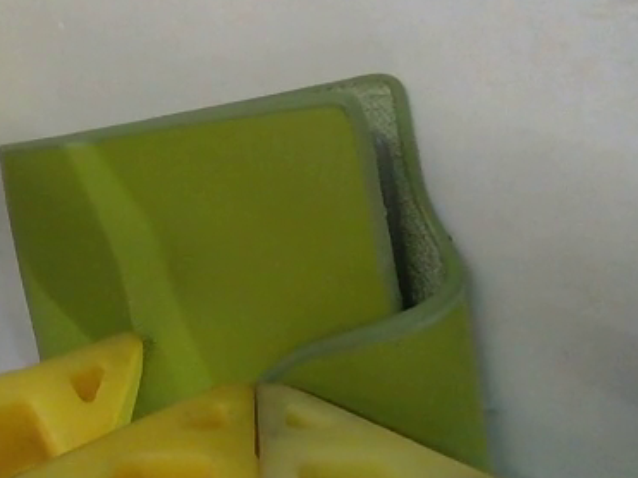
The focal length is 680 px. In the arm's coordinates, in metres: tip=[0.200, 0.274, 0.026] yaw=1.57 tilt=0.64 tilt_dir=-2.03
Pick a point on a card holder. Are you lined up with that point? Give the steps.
Card holder: at (202, 238)
Spot straight below the gripper: (321, 368)
Error right in the picture ≈ -0.012 m
Error up in the picture ≈ 0.023 m
Picture right, in the arm's axes = (cos(yaw), sin(yaw)) = (cos(1.57), sin(1.57)) = (0.001, 1.000)
Picture up, in the arm's axes = (-sin(yaw), cos(yaw)) = (-1.000, 0.001)
Move = error right * picture right + error up * picture up = -0.012 * (0.001, 1.000) + 0.023 * (-1.000, 0.001) = (-0.023, -0.012) m
New position = tip + move = (0.200, 0.274) + (-0.023, -0.012) = (0.177, 0.262) m
Distance to move = sqrt((-0.023)^2 + (-0.012)^2) = 0.026 m
Lined up (within 0.02 m)? 0.026 >= 0.02, so no
